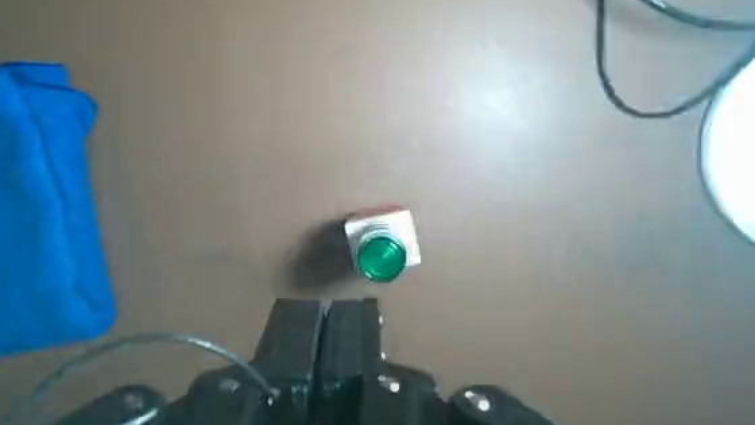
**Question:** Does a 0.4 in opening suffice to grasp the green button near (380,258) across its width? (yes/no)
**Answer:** no

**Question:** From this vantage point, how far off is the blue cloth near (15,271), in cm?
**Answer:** 31 cm

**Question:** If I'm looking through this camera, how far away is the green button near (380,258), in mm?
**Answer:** 253 mm

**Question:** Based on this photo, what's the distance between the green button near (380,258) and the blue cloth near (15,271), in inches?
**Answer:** 9 in

